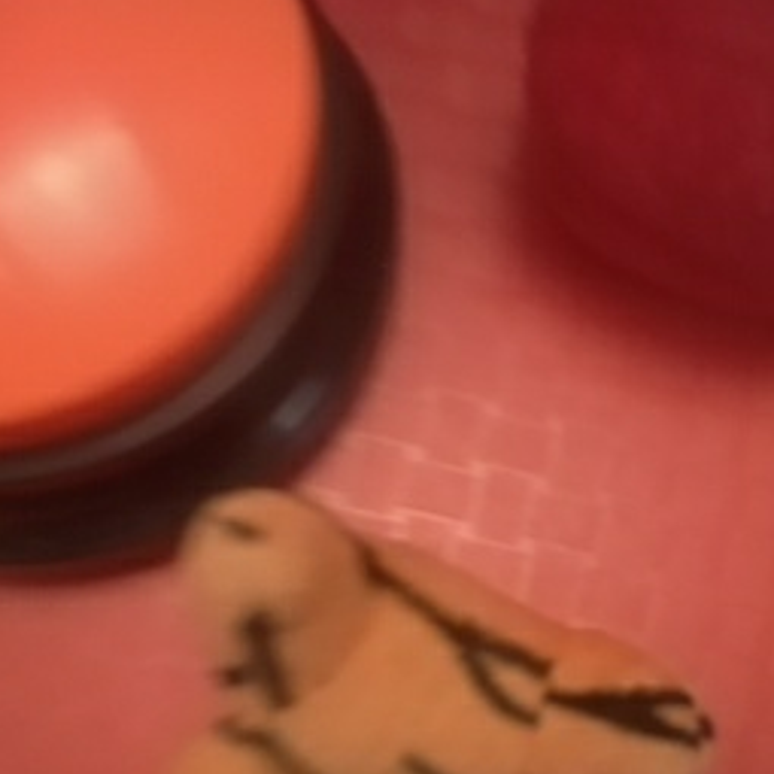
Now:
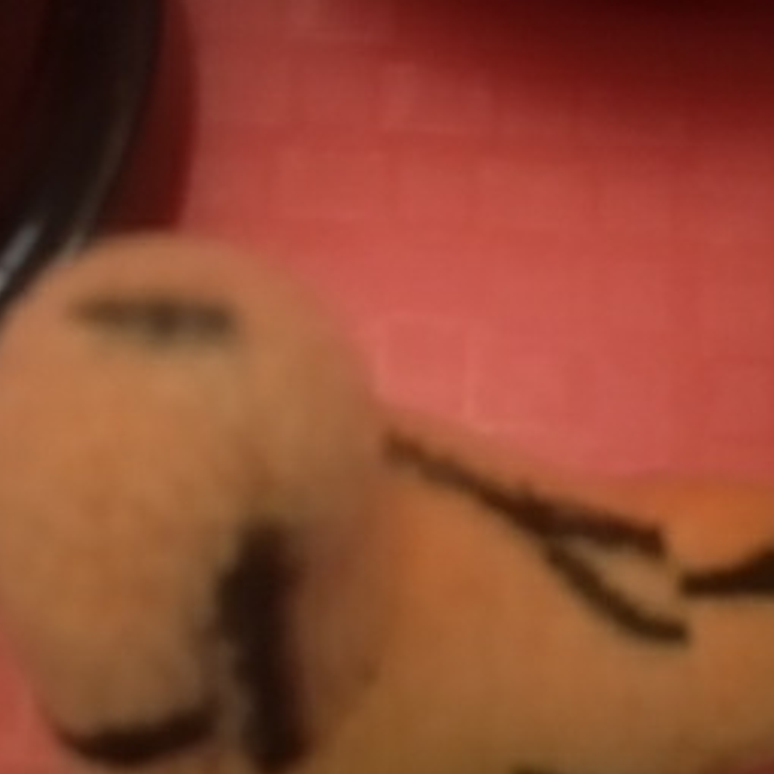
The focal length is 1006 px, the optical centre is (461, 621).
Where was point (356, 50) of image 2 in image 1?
[499, 291]
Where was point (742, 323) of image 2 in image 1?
[699, 505]
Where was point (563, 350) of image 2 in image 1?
[586, 503]
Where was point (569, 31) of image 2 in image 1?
[633, 301]
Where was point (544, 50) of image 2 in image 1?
[615, 310]
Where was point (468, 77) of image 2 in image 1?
[564, 320]
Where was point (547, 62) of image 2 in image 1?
[615, 319]
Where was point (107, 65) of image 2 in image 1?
[357, 303]
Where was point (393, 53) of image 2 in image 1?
[521, 297]
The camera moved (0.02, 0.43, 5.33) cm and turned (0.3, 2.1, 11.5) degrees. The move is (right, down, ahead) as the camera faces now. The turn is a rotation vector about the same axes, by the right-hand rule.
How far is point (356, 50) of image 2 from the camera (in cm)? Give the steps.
Match in image 1: (499, 291)
Lens distortion: too large to triangulate
Depth ≈ 8.2 cm
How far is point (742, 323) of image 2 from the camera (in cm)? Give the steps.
Match in image 1: (699, 505)
Lens distortion: small
Corrected for the turn = (699, 505) rotated by (-0.3, -2.1, -11.5) degrees = (633, 470)
Disparity in y = 470 - 323 = 147 px
Pixels from centre = 470 - 621 = -151 px
Depth = (focal length · move down - pixels from centre · move ahead) / disparity = (1006 · 0.43 - (-151) · 5.33) / 147 = (432.58 - (-804.83)) / 147 = 1237.41 / 147 = 8.4 cm
